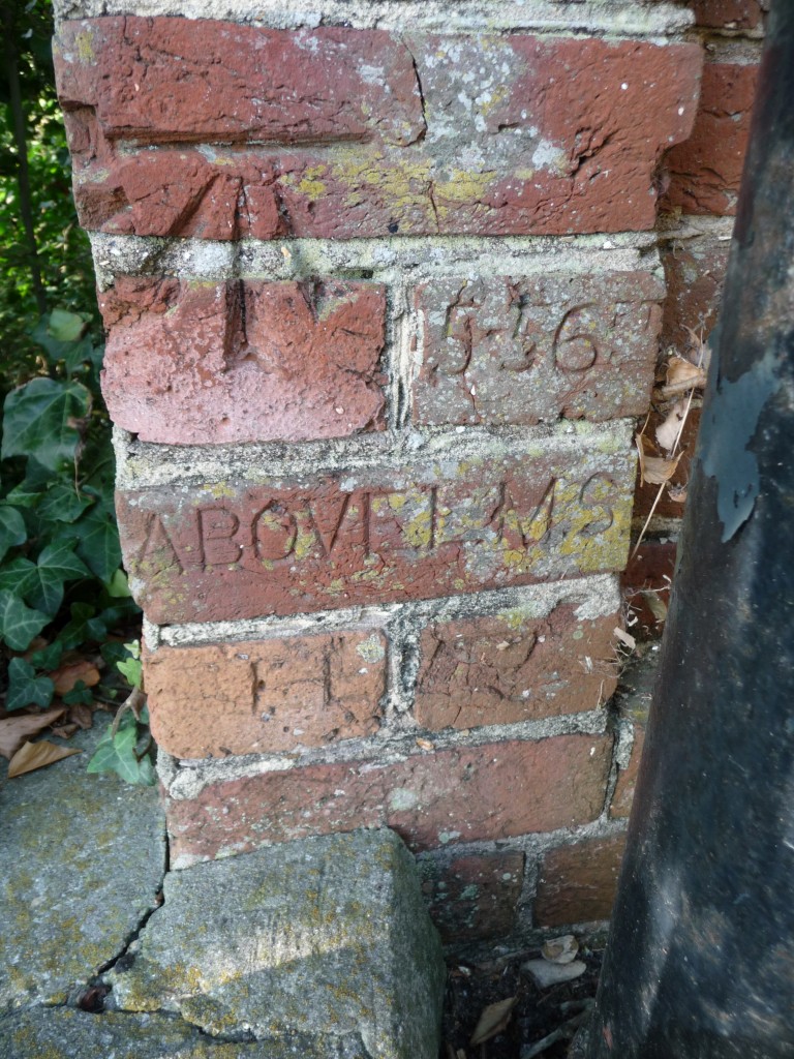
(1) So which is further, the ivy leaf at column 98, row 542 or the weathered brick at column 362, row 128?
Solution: The ivy leaf
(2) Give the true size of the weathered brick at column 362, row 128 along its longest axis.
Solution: 22.2 centimetres
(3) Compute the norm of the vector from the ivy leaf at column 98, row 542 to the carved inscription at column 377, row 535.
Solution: 22.2 centimetres
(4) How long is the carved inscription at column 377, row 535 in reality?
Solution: 20.6 centimetres
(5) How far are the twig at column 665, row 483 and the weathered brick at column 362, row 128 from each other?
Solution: 20.2 centimetres
